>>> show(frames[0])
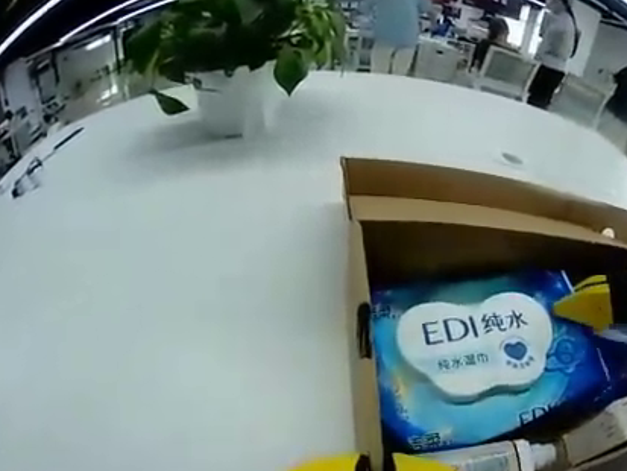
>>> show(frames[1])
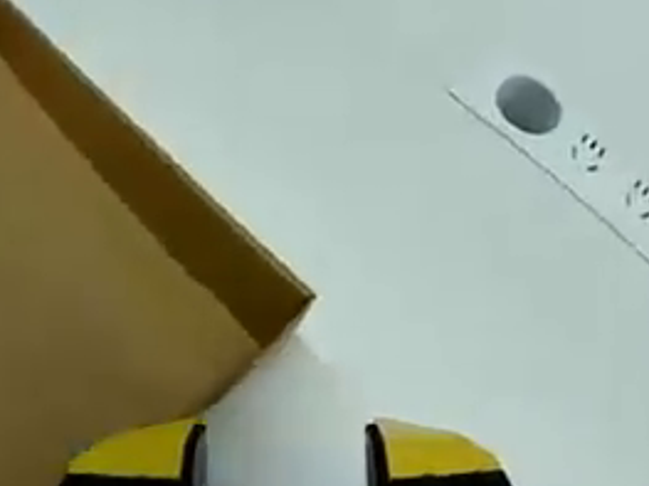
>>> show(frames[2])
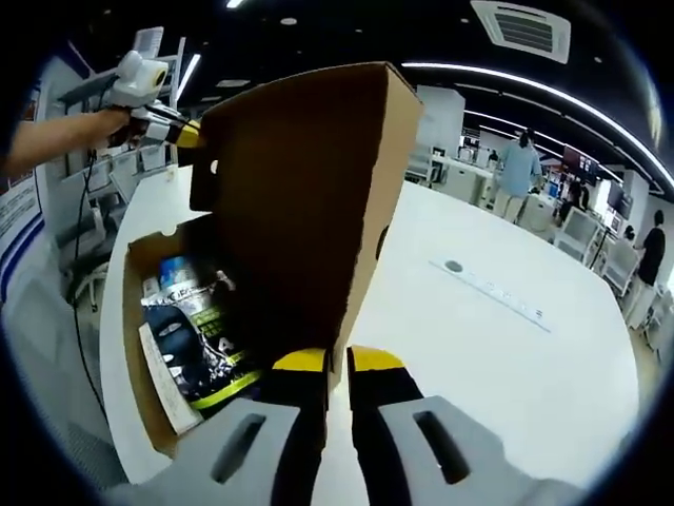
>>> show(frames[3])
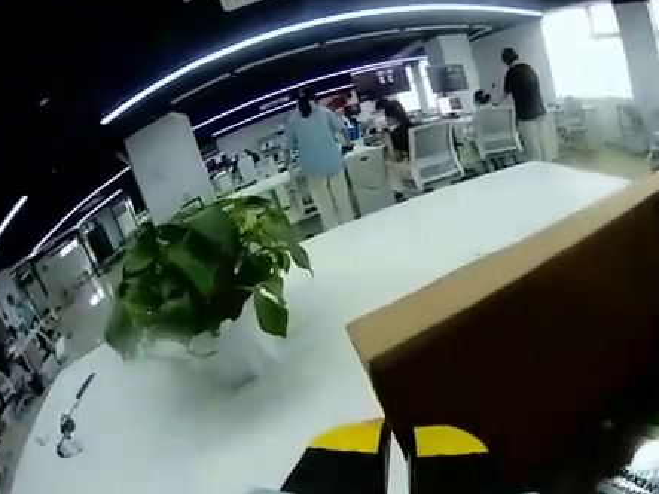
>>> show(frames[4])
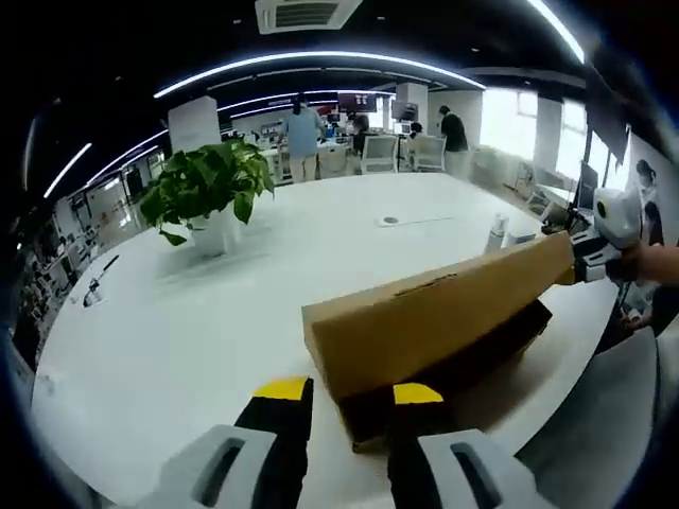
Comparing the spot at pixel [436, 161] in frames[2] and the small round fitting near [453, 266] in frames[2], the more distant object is the spot at pixel [436, 161] in frames[2].
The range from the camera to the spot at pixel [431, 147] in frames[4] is 2685mm.
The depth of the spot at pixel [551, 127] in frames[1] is 274mm.
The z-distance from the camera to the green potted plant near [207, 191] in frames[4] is 378mm.
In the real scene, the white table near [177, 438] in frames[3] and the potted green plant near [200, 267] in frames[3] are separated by 316mm, point to point.
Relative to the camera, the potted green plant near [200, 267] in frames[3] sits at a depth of 362mm.
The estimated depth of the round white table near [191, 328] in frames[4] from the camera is 327mm.
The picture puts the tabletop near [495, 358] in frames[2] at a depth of 214mm.
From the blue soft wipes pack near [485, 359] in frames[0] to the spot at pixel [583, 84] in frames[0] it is 3344mm.
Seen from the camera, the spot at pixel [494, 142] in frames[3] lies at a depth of 2793mm.
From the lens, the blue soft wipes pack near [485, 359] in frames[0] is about 165mm away.
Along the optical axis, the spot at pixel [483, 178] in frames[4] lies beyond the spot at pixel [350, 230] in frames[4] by 2959mm.
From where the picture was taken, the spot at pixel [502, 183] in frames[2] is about 1922mm away.
